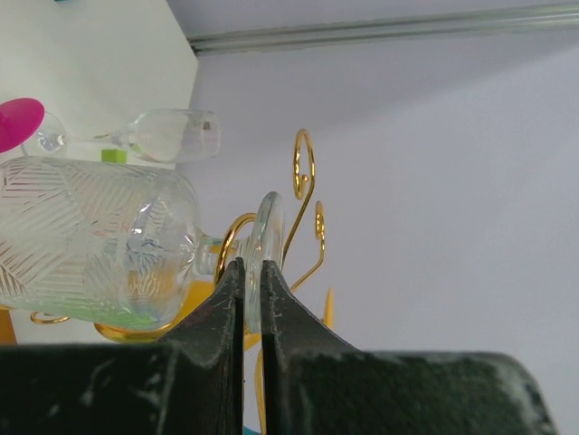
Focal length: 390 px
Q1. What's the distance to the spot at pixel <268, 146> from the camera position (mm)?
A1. 767 millimetres

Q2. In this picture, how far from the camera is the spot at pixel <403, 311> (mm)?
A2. 627 millimetres

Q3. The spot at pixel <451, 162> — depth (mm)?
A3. 697 millimetres

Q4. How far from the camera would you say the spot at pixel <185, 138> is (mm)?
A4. 382 millimetres

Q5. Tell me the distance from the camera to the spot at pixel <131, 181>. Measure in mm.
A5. 148 millimetres

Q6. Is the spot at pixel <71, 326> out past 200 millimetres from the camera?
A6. yes

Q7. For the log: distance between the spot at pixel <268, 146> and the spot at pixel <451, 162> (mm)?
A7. 335 millimetres

